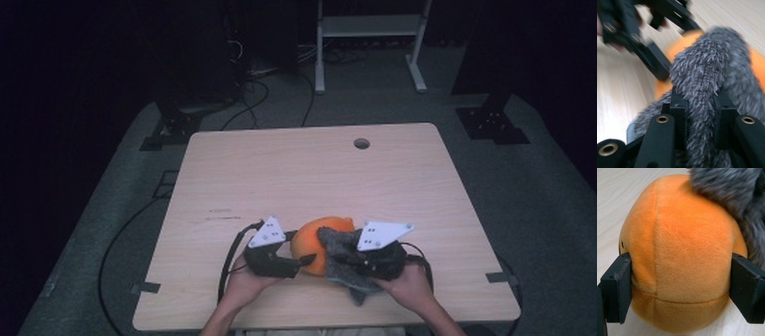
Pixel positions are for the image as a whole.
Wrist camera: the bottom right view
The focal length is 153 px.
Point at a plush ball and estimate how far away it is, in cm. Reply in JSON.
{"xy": [682, 262], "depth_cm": 7.7}
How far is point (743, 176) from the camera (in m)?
0.09
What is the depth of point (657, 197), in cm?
8.7
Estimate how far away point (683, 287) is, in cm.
7.8
